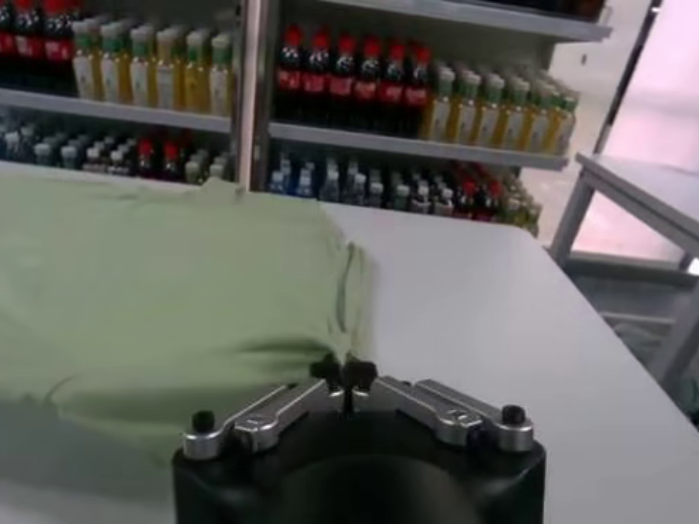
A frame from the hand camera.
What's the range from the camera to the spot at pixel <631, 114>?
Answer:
193 centimeters
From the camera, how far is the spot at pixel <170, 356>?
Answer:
36 centimeters
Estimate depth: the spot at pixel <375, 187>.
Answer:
142 centimeters
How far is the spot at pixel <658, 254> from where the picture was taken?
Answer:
229 centimeters
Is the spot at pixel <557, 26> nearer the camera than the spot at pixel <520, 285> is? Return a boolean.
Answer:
False
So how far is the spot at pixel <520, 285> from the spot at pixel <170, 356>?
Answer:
40 centimeters
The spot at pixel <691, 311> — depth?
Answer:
86 centimeters
